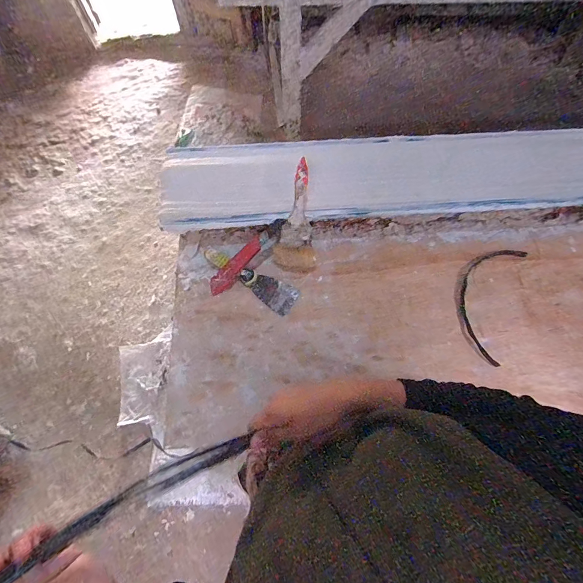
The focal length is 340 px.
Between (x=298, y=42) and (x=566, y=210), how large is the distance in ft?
3.502

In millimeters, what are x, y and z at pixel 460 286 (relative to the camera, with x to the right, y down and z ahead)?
(322, -10, 655)

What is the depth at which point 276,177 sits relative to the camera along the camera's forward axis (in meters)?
0.661

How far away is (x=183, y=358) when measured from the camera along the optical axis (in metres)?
0.600

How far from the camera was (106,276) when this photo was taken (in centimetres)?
156.2

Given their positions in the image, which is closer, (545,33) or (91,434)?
(91,434)

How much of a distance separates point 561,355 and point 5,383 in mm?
1830

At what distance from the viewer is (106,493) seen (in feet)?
4.051

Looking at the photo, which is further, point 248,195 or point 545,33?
point 545,33

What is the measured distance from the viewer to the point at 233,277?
64.3cm

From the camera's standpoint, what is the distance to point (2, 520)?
3.965ft

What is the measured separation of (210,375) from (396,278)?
1.286 ft

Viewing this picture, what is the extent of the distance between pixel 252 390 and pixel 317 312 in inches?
7.14

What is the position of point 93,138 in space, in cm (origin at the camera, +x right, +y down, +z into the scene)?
(-107.2, -82.8, 185.6)

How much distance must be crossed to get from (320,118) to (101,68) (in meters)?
1.442

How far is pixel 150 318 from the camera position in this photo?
146.5cm

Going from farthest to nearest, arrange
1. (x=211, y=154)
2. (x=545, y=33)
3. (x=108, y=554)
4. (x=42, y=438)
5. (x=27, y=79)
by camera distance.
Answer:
(x=27, y=79)
(x=545, y=33)
(x=42, y=438)
(x=108, y=554)
(x=211, y=154)

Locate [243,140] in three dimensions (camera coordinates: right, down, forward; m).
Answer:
(-0.260, -0.813, 1.844)

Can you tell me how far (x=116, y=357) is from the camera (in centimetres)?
140.4

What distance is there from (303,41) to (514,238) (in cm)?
106.2

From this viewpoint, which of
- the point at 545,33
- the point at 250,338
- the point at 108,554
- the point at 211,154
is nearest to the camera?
the point at 250,338

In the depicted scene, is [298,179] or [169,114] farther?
[169,114]

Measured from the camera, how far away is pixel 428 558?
36.8cm
